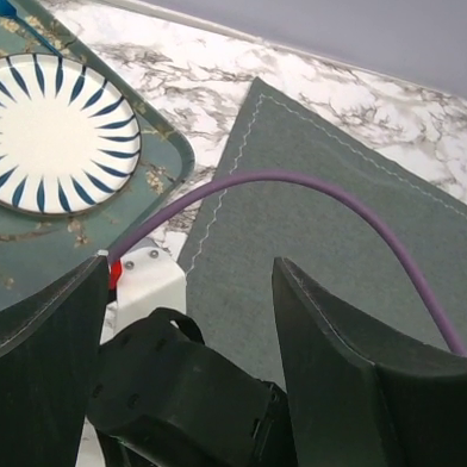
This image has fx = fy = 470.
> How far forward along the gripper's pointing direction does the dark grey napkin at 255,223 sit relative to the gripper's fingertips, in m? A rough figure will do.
Roughly 0.29 m.
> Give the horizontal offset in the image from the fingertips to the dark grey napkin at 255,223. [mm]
Should be 65 mm to the right.
